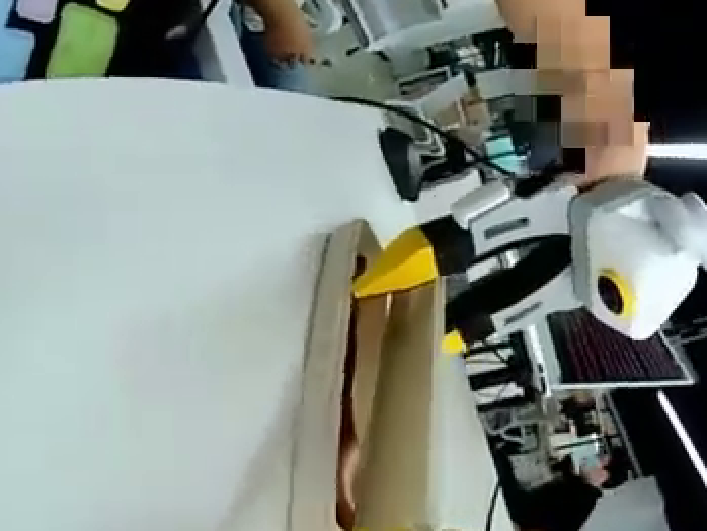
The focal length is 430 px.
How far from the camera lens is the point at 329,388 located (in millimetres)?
200

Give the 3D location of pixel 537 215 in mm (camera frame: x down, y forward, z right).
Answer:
(-29, 213, 97)

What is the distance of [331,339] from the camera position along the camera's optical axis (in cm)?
22.1

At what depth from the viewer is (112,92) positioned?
13.7cm

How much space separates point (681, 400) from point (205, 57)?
206.36 inches

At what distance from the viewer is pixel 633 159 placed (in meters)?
0.210

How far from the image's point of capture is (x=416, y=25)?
246.6 cm

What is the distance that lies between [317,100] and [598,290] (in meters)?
0.265

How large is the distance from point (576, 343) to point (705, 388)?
4001 millimetres

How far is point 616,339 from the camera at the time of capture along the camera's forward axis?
2.098 feet

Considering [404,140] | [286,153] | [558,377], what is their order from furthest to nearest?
[558,377] > [404,140] > [286,153]

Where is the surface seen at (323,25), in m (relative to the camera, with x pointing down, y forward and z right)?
(-0.603, 0.951, -0.099)

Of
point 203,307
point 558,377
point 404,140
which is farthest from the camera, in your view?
point 558,377

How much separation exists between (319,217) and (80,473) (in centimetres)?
22.6

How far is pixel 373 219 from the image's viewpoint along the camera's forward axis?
40.9 cm

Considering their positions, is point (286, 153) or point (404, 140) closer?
point (286, 153)

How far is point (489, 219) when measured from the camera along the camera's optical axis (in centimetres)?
21.3

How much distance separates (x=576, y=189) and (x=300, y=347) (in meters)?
0.171

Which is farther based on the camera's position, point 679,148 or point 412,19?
point 679,148

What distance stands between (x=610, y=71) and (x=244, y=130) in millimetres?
229

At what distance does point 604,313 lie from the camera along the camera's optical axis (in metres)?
0.199

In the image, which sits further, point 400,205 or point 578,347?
point 578,347

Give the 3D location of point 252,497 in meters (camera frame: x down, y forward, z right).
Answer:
(0.089, 0.149, -0.044)
